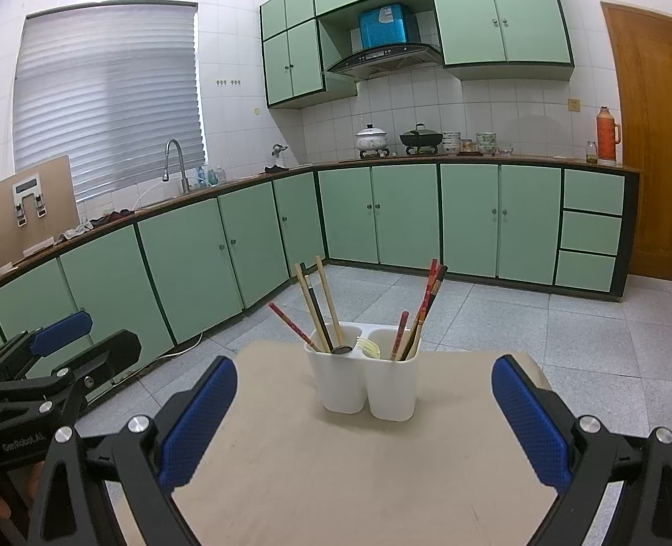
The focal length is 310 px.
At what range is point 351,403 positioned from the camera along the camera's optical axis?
1.415 ft

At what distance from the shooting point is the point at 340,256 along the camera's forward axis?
95.21 inches

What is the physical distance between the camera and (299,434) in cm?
41.2

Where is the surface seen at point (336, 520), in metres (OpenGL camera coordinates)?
(-0.007, -0.285, -0.276)

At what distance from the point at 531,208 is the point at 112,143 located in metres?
2.535

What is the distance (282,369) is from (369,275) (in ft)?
5.467

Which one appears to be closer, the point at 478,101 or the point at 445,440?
the point at 445,440

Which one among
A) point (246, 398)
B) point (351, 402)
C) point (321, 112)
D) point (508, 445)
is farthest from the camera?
point (321, 112)

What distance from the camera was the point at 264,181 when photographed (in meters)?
1.868

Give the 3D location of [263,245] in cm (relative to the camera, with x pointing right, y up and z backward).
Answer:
(-45.7, 17.3, -192.6)

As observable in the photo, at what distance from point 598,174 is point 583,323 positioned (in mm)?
789

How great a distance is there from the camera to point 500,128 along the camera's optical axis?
70.50 inches

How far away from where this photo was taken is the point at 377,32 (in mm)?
1719

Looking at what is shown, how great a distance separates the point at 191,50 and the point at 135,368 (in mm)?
2174

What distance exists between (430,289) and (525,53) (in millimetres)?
1710

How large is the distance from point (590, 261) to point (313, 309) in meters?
1.677

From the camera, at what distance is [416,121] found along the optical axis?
214.6cm

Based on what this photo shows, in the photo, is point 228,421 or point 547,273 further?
point 547,273

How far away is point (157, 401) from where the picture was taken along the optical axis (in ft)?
3.907

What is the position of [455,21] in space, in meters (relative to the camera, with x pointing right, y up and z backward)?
(0.657, 1.497, -1.289)

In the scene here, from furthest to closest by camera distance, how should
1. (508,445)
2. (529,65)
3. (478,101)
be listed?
(478,101) > (529,65) > (508,445)

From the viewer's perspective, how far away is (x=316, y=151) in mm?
2807

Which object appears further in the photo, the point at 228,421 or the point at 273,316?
the point at 273,316
